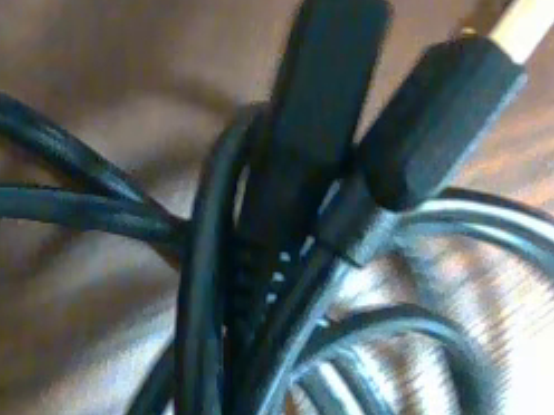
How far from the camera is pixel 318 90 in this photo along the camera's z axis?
99 mm

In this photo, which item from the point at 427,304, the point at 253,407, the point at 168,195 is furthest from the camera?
the point at 427,304

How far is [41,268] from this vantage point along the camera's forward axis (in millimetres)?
119

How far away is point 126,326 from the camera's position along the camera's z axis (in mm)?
128

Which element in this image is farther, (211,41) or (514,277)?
(514,277)

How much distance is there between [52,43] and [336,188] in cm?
5.7

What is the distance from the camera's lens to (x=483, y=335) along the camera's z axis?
0.634 ft

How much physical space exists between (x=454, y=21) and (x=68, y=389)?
133 millimetres

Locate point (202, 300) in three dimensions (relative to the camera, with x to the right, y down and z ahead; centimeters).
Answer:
(-1.0, 1.2, 9.3)

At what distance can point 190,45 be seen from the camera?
0.462 feet

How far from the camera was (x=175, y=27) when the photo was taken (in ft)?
0.456

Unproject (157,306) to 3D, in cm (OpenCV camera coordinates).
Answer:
(-2.2, 1.8, 13.2)

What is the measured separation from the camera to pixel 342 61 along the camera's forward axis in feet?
0.325

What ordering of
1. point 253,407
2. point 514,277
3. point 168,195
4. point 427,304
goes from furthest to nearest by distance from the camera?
point 514,277 > point 427,304 > point 168,195 > point 253,407

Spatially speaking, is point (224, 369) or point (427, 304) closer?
point (224, 369)

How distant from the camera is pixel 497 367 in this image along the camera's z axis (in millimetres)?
196

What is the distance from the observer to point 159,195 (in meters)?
0.134

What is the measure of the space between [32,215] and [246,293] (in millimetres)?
41

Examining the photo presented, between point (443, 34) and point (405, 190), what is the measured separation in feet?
0.347

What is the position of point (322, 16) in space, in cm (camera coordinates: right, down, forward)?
(0.6, -2.5, 9.9)

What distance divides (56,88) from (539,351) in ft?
0.505
